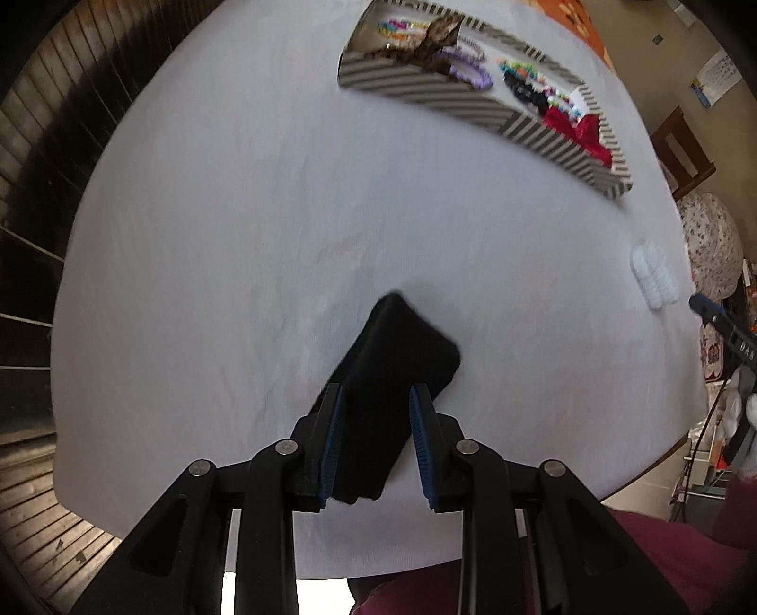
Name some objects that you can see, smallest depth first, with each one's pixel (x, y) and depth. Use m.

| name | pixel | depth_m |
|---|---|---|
| black folded cloth | [396, 349] | 0.142 |
| striped box | [358, 70] | 0.162 |
| red scrunchie | [585, 133] | 0.219 |

